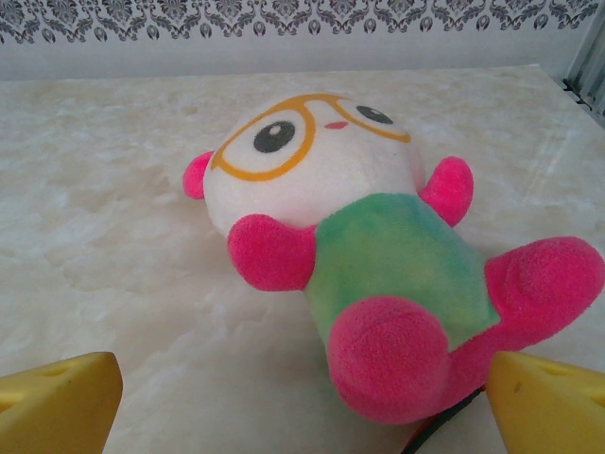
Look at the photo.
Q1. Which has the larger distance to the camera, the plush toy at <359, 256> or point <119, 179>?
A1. Point <119, 179> is deeper.

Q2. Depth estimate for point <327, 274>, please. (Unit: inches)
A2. Roughly 6.0 in.

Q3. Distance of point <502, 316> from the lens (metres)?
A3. 0.140 m.

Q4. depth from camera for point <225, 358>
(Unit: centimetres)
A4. I'd estimate 18.5 cm.

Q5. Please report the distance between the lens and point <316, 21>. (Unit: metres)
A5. Estimated at 0.397 m.

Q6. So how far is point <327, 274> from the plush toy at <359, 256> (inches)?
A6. Around 0.6 in, point to point.

